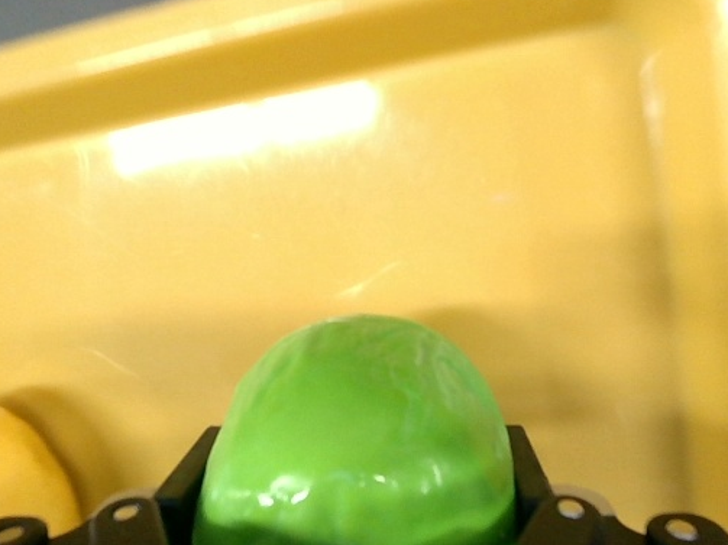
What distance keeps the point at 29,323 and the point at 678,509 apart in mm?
246

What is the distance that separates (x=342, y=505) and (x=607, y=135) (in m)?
0.129

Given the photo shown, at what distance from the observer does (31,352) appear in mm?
230

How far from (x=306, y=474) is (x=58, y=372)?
6.45 inches

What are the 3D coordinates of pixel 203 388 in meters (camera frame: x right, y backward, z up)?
(-0.060, -0.213, -0.043)

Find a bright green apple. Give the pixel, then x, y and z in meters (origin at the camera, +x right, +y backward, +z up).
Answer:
(355,466), at (-0.002, -0.108, -0.037)

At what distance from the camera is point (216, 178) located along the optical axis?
0.199 m

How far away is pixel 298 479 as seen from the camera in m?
0.108

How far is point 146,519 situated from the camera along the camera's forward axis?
115 millimetres

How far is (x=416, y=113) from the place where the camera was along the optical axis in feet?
0.586

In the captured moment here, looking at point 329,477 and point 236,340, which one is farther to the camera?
point 236,340

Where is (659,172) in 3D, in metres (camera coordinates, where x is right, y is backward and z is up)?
(0.088, -0.162, 0.030)

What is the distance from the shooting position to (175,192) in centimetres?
20.4

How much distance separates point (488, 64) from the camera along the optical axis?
171 mm

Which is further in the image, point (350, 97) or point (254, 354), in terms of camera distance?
point (254, 354)

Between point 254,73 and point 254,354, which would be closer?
point 254,73

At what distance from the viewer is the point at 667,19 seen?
0.146 m

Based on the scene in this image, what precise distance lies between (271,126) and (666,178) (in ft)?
0.418
